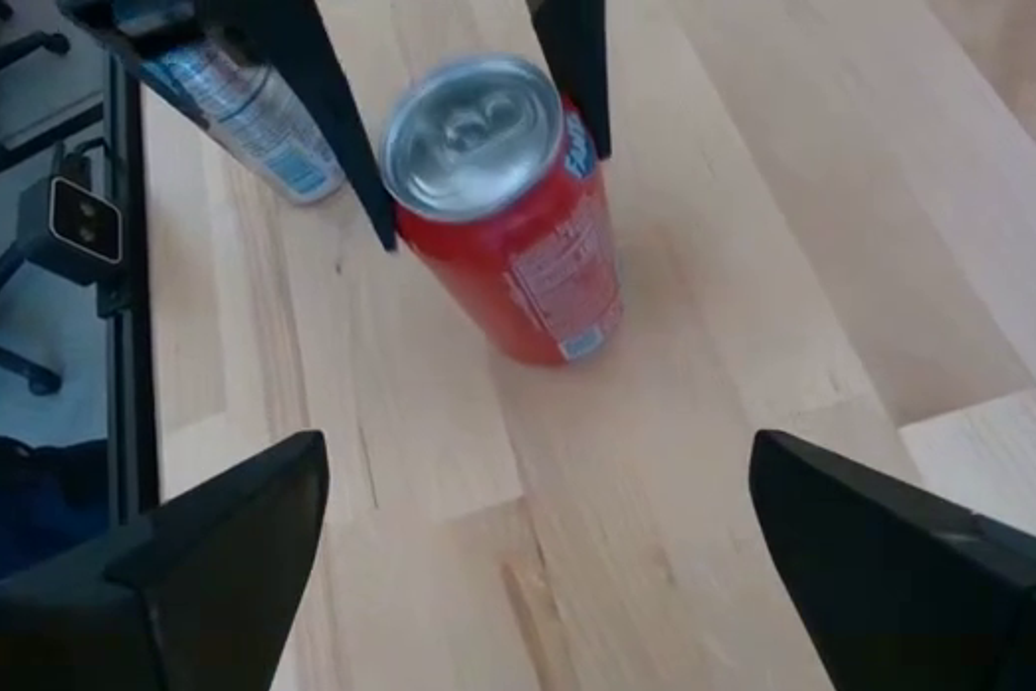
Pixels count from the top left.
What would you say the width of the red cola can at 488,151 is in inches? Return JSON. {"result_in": 2.4}
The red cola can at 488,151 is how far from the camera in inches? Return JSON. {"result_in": 7.0}
